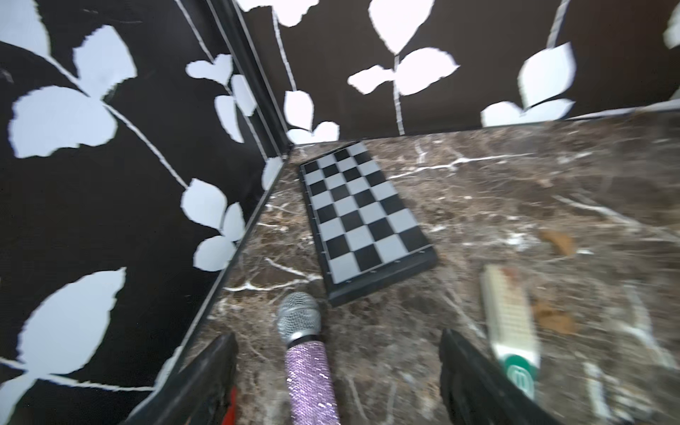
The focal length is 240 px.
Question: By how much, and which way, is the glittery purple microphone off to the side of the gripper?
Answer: 26 mm to the left

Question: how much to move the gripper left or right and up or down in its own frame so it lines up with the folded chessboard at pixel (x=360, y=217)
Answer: 38 mm to the right, then 81 mm down

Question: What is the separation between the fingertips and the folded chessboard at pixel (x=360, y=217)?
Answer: 255 mm

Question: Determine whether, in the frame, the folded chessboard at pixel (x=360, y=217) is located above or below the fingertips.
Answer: above

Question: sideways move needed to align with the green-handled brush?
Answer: 164 mm to the right

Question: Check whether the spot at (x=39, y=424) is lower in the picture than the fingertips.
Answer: yes

